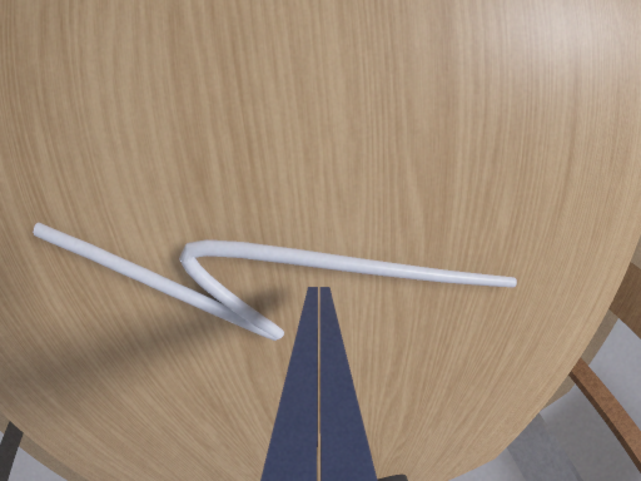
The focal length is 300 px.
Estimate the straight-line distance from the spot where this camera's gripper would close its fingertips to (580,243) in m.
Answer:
0.197

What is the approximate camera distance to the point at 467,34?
88mm

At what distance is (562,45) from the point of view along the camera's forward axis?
9.2cm

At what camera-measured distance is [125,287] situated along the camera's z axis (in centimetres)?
11.3

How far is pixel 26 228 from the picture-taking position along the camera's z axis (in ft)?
0.291

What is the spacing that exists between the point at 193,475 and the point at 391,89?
0.360 meters

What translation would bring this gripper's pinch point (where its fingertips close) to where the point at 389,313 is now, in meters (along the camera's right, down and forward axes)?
(0.036, 0.015, 0.028)

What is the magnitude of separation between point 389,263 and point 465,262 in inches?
1.82

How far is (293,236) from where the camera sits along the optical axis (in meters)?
0.116

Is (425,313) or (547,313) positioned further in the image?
(547,313)

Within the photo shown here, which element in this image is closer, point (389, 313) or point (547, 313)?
point (389, 313)

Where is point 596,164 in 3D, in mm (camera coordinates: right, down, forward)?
(180, -49, 130)

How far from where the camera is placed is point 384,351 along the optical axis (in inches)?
6.34

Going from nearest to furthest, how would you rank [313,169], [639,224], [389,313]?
[313,169] → [389,313] → [639,224]

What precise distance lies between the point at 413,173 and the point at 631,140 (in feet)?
0.680

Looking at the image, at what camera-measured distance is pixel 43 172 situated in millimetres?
81

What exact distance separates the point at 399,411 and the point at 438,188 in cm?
18.1

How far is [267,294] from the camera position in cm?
12.7

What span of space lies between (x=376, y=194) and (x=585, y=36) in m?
0.160

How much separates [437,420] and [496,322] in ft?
0.429

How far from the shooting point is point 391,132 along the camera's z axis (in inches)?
4.07

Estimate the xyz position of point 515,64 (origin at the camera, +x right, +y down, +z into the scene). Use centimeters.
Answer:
(8.6, -7.8, 9.6)

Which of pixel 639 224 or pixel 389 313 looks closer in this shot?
pixel 389 313

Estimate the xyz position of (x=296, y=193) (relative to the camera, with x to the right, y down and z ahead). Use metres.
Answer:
(-0.009, -0.017, 0.108)

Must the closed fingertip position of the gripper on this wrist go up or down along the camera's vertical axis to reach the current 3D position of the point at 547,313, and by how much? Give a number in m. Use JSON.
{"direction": "down", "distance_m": 0.038}

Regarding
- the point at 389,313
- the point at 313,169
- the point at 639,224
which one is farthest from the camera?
the point at 639,224
